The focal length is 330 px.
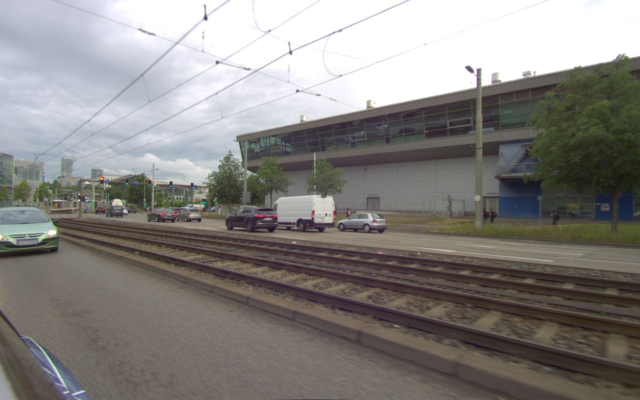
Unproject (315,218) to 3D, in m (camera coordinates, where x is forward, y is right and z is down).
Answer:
(21.72, 0.03, 1.25)

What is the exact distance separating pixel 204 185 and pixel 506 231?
1670 inches

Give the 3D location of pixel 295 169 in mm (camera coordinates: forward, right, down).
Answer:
(63148, -3776, -5369)

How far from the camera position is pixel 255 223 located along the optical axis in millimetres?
19997

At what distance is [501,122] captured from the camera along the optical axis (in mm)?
38744

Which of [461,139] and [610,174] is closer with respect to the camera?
[610,174]

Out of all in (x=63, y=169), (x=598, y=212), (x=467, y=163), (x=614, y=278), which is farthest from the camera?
(x=467, y=163)

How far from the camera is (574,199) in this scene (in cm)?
3523

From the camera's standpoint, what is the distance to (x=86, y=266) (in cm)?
842

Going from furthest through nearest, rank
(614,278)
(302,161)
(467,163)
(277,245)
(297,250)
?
(302,161) > (467,163) > (277,245) > (297,250) > (614,278)

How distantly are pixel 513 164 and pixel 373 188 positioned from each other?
68.2 ft

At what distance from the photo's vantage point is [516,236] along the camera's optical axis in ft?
69.3

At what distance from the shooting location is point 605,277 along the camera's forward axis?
6743mm

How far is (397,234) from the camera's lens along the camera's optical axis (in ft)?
75.7

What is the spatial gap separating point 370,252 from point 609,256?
802 cm

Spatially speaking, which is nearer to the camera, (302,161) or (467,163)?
(467,163)

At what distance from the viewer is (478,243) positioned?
1629 centimetres

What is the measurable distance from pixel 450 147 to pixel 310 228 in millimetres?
28768

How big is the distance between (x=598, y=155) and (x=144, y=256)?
70.5ft

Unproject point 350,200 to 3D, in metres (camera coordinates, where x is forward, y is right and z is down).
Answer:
(56.86, 6.10, 0.21)

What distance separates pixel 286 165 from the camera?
61318 mm

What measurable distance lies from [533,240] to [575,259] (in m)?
11.2

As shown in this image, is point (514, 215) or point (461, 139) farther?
point (461, 139)
